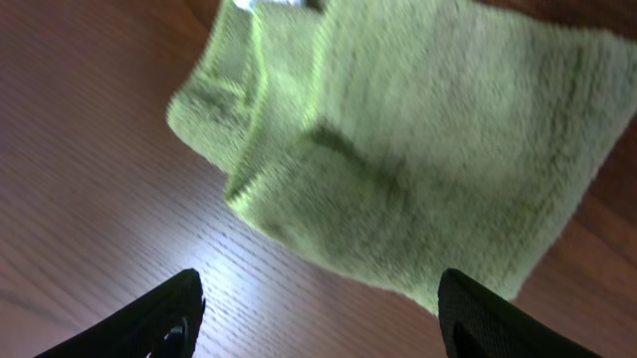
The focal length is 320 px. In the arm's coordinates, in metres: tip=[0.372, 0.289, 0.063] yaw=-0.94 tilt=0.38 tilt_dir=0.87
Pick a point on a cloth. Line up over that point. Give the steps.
Cloth: pixel (408, 122)
Spot straight below the gripper: (322, 264)
Error right in the picture ≈ 0.032 m
Error up in the picture ≈ 0.054 m
Picture right, in the arm's axes = (cos(yaw), sin(yaw)) = (cos(-0.94), sin(-0.94)) = (0.590, -0.808)
Picture up, in the arm's axes = (-sin(yaw), cos(yaw)) = (0.808, 0.590)
Move = error right × picture right + error up × picture up = 0.032 × (0.590, -0.808) + 0.054 × (0.808, 0.590) = (0.063, 0.006) m
Goal = tip + move = (0.372, 0.289) + (0.063, 0.006) = (0.435, 0.295) m
Distance to move = √(0.063² + 0.006²) = 0.063 m
Lined up to begin with (within 0.02 m)? 0.063 ≥ 0.02, so no
